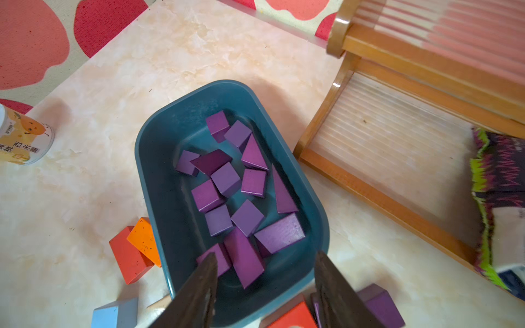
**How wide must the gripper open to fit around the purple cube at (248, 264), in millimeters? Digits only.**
31

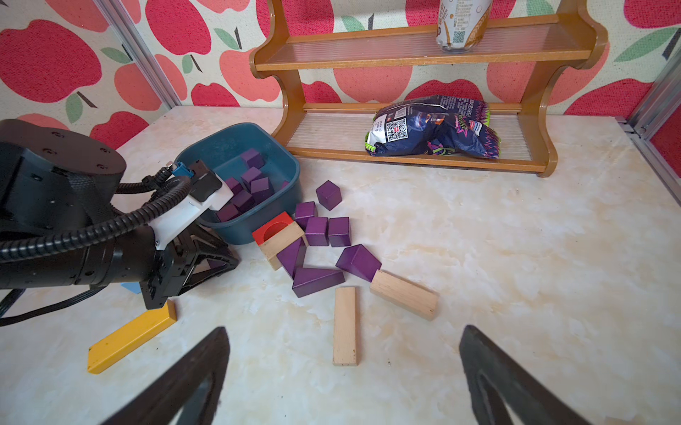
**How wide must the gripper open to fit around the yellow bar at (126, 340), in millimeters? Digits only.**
32

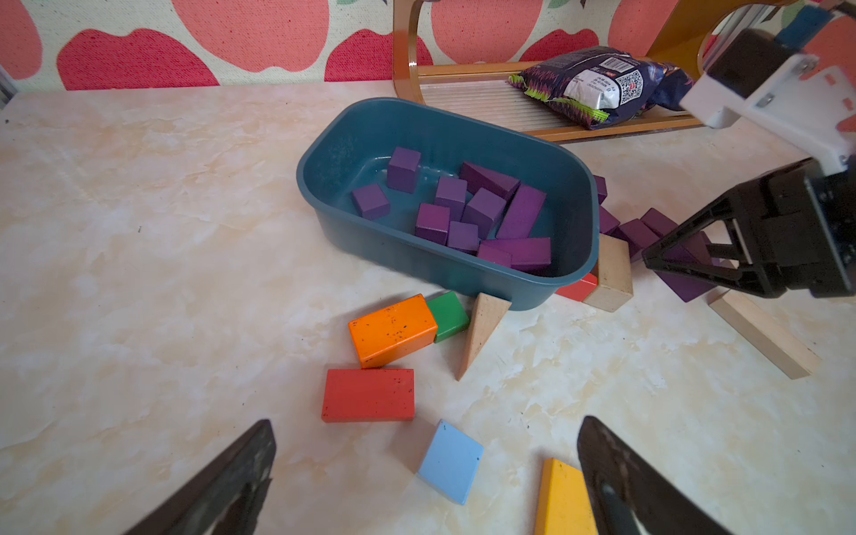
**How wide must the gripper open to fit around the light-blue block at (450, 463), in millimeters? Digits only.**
30

